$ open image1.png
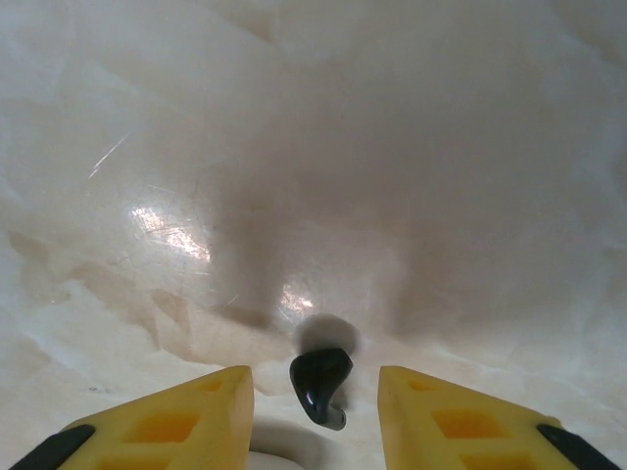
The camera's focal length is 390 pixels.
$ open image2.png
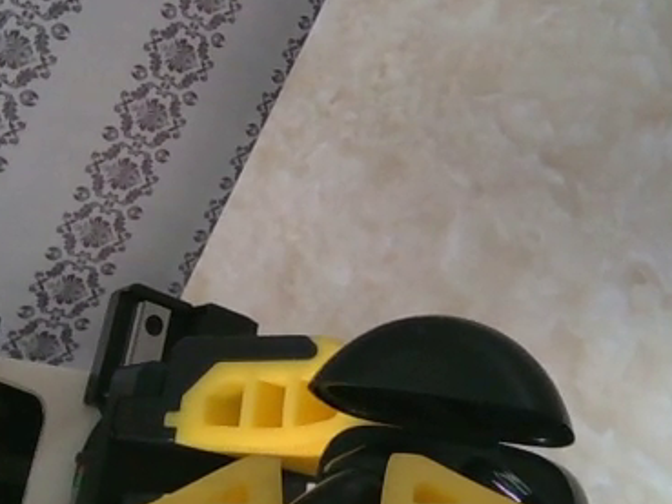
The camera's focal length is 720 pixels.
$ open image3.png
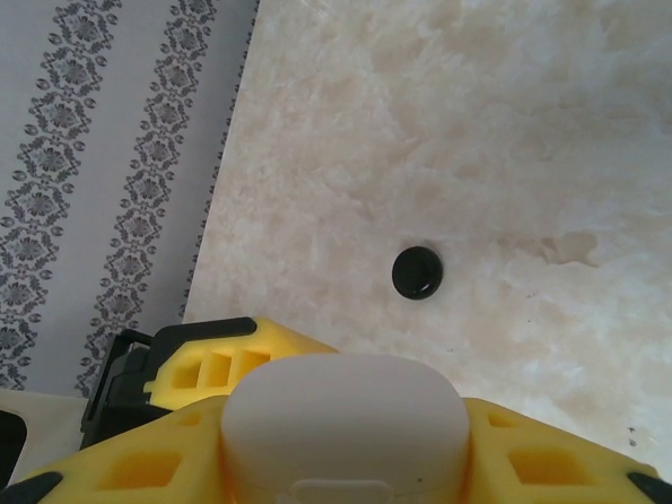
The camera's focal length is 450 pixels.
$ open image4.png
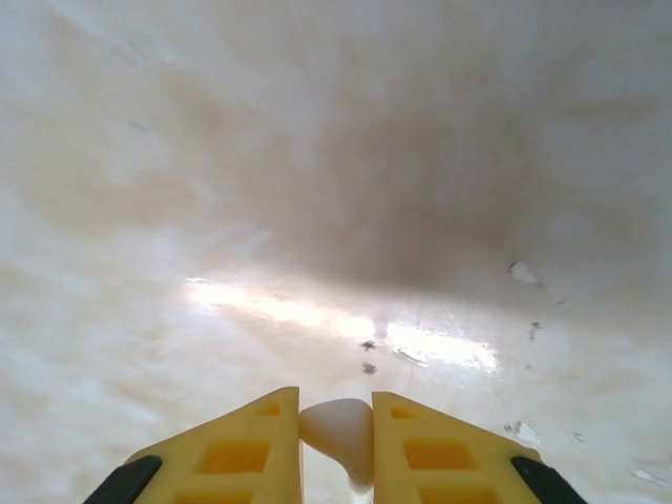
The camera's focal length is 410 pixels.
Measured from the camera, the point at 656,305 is 4.5 inches away.
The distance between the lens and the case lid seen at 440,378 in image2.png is 4.7 inches.
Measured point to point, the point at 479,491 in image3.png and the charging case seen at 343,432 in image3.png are 0.9 inches apart.
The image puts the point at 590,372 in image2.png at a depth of 15.5 inches.
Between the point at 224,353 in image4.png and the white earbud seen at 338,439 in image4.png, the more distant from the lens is the point at 224,353 in image4.png.
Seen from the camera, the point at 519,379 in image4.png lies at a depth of 5.0 inches.
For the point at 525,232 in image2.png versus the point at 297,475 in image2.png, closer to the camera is the point at 297,475 in image2.png.
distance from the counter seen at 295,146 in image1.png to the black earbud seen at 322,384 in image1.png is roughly 2.4 inches
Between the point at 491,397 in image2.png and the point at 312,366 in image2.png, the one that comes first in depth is the point at 491,397 in image2.png.
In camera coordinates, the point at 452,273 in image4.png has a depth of 4.7 inches.
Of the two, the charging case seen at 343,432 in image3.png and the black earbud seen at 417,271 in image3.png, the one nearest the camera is the charging case.
